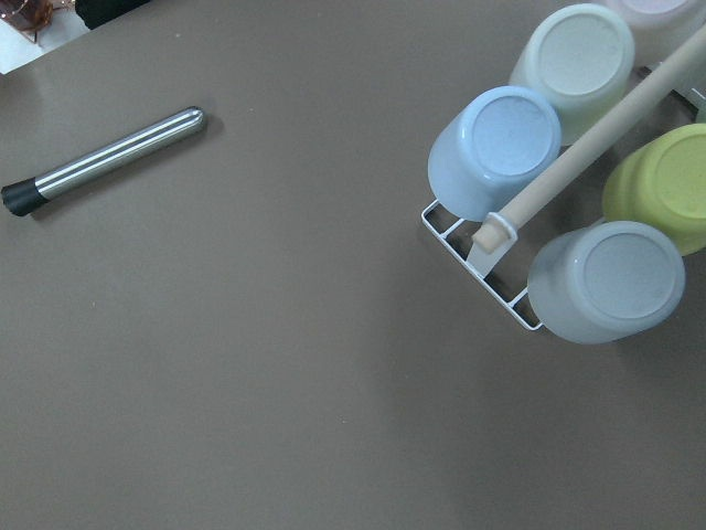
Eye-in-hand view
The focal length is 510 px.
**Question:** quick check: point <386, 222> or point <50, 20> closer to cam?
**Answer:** Pretty sure it's point <386, 222>.

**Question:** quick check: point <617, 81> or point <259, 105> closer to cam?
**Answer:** Pretty sure it's point <617, 81>.

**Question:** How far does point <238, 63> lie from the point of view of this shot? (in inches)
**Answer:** Roughly 19.5 in from the viewpoint.

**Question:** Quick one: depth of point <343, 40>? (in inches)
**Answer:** Point <343, 40> sits about 19.0 in away.

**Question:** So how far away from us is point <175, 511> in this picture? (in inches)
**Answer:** It's roughly 17.3 in from the lens.

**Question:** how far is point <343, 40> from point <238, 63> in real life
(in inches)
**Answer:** It's about 4.1 in.

